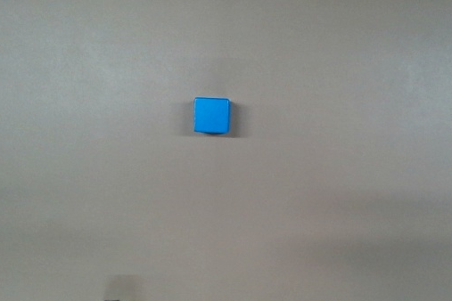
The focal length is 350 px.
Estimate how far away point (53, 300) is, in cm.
60.5
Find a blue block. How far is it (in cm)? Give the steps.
Location: (212, 111)
Edges: (194, 115), (229, 115)
Size in pixels = 229 - 194 = 35 px
Physical size: about 4.9 cm
Distance = focal length * physical size / size in pixels = 350 * 4.9 / 35 = 49.0 cm
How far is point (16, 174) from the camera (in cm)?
56.1
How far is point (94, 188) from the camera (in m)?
0.56
